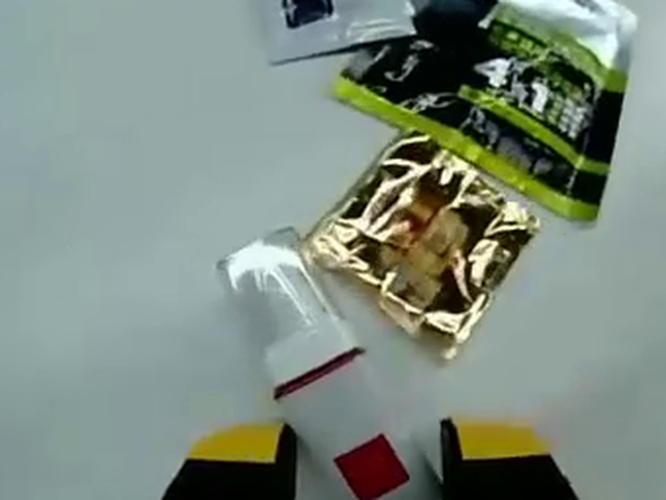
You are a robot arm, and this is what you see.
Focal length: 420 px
Input: How wide should I open the fingers to get around the gold foil sachet seen at (422, 228)? (in cm)
Output: Around 6.1 centimetres.
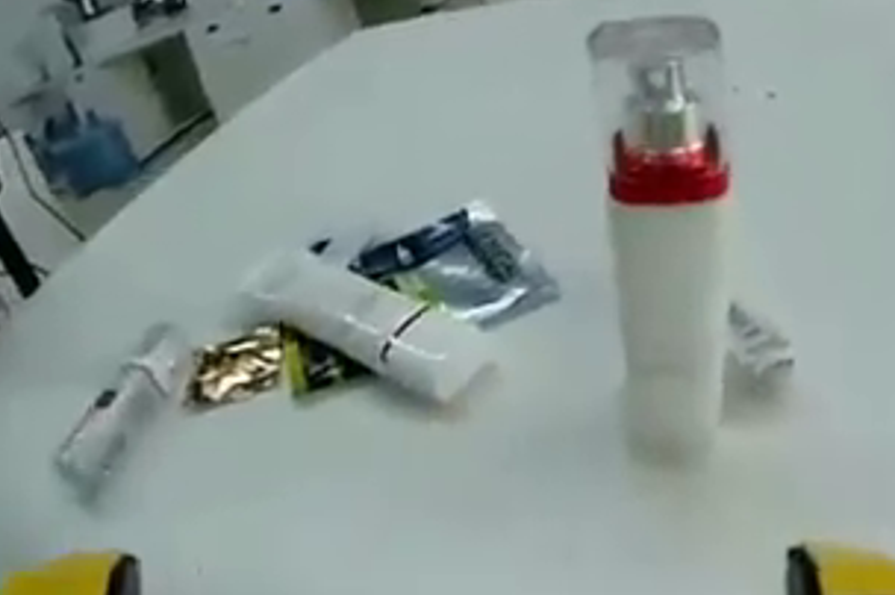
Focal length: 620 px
Input: How wide should I open the fingers to get around the white tube seen at (404, 340)? (in cm)
Output: Around 4.1 centimetres.
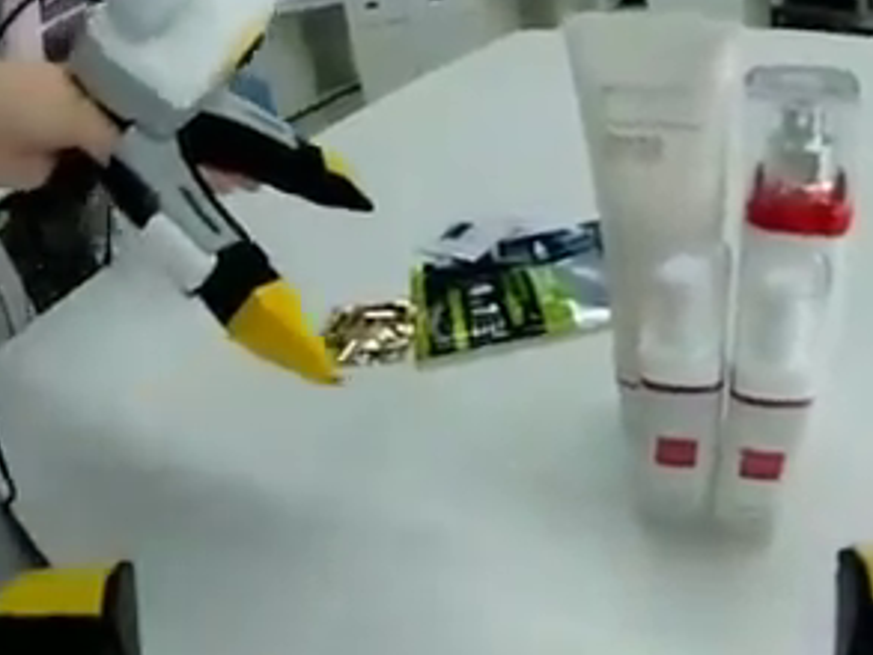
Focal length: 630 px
Input: How wide should I open the fingers to get around the small white bottle seen at (680, 340)? (in cm)
Output: Around 2.5 centimetres.
